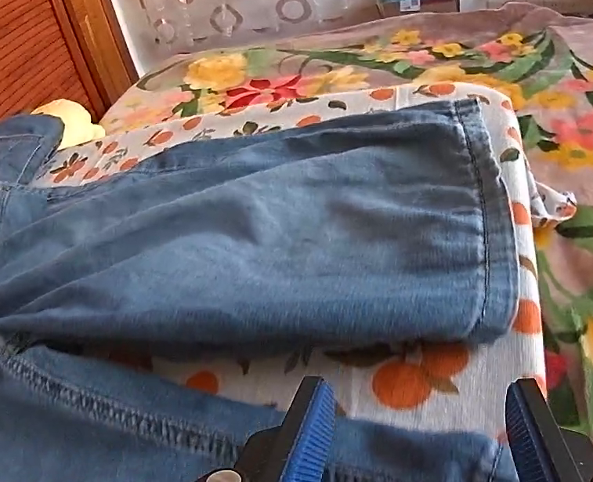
The point at (532, 52) vs the point at (240, 233): how much deeper into the scene is the first? Tell me briefly.
Answer: Just about 27.2 inches.
Range to the orange-print sheet at (424, 370)? Tell me briefly.
Answer: Looks like 7.5 inches.
Looking at this photo, is the point at (133, 3) farther from the camera than the point at (318, 315)? Reply YES or NO.
Answer: YES.
How far does the point at (133, 3) sit from the point at (162, 431)? Answer in a sentence.
Answer: My estimate is 93.1 inches.
What distance separates the point at (466, 308) from the camera? Tell me briefly.
Answer: 7.0 inches from the camera.
farther from camera: the point at (237, 96) or the point at (162, 431)? Tell me briefly.
Answer: The point at (237, 96).
Distance between the point at (466, 308) and the point at (240, 233) please
Tell me briefly.
Answer: Roughly 5.3 inches.
